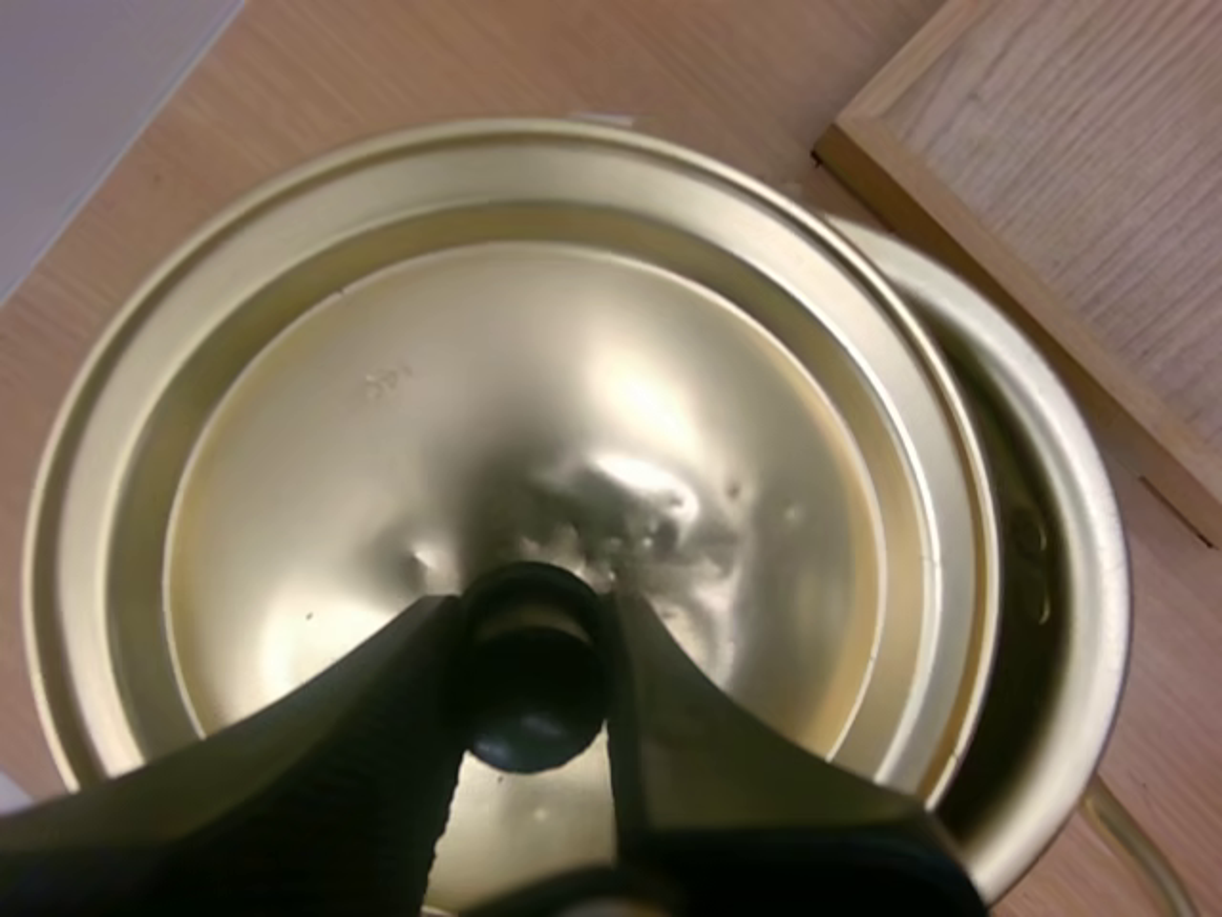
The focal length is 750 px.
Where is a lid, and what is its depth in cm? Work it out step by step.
Pixel: (464, 348)
Edge pixels: (50, 447), (982, 464)
Size in the image = sqrt((982 - 50)^2 + (464 - 447)^2) = 932 px
Actual size: about 15.6 cm
Distance = focal length * actual size / size in the image = 750 * 15.6 / 932 = 12.6 cm
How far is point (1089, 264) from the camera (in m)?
0.196
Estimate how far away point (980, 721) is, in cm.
14.8
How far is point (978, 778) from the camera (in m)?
0.148
